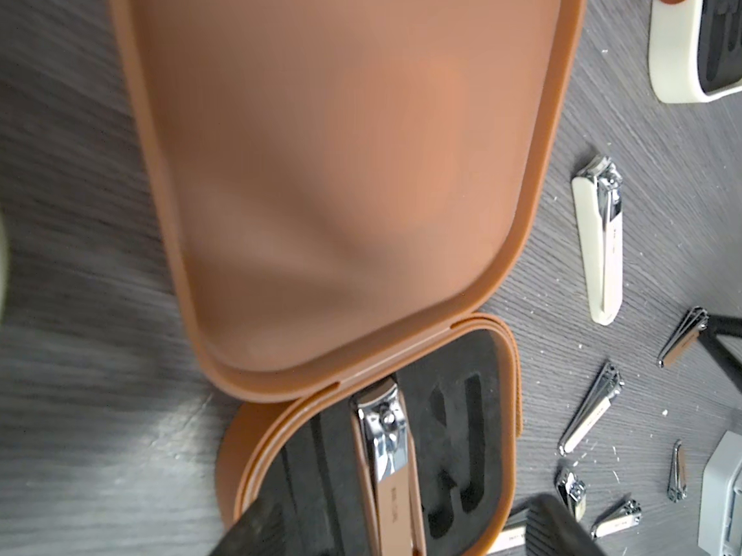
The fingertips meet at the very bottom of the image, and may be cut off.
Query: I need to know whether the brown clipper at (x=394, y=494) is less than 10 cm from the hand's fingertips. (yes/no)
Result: yes
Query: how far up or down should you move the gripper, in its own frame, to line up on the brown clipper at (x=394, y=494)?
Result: down 3.0 cm
